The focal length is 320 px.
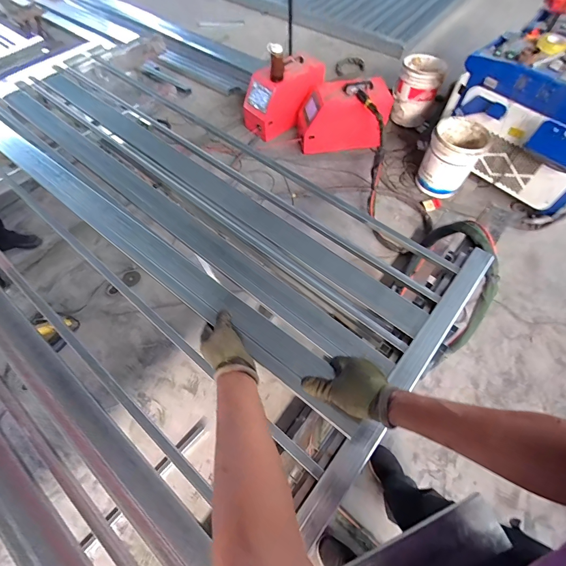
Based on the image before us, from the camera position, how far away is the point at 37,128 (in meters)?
1.121

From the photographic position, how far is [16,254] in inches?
69.20

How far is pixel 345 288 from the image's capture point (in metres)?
0.804

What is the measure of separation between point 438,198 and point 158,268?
194.9cm

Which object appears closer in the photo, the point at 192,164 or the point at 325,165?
the point at 192,164

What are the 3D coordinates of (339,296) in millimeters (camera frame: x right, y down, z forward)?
(144, 35, 815)

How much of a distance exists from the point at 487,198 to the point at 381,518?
187.2 centimetres

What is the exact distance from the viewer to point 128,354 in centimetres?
154.3

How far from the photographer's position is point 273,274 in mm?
1019

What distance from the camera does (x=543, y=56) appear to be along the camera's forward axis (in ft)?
5.309

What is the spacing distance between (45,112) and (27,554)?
132.8 centimetres

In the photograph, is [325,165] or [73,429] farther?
[325,165]

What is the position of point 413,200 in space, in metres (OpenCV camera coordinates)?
(0.830, -0.521, 2.049)

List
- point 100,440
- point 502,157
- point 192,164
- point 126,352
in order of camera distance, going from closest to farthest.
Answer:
point 100,440 < point 192,164 < point 126,352 < point 502,157

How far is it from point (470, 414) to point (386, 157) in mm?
2131

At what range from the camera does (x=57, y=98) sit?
1.225 m

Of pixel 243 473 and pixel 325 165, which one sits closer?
pixel 243 473

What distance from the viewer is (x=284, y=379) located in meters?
0.576

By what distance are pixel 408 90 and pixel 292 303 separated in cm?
206.1

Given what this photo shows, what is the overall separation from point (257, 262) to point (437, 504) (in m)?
0.850

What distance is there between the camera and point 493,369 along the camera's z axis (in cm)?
151.4

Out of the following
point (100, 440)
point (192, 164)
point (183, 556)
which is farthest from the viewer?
point (192, 164)

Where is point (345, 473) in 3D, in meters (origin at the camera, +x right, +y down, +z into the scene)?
(0.152, 0.462, 0.784)
